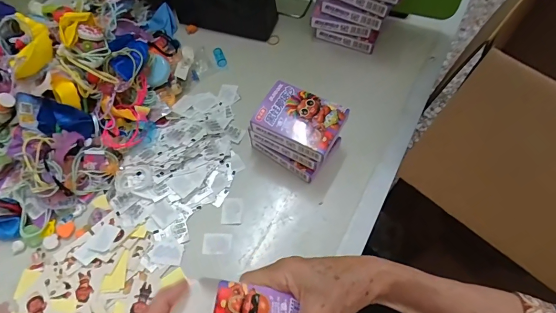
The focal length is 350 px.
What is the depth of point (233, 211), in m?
0.406
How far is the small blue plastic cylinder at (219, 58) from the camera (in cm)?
51.6
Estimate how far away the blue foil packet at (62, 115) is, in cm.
40.9
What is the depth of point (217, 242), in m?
0.387
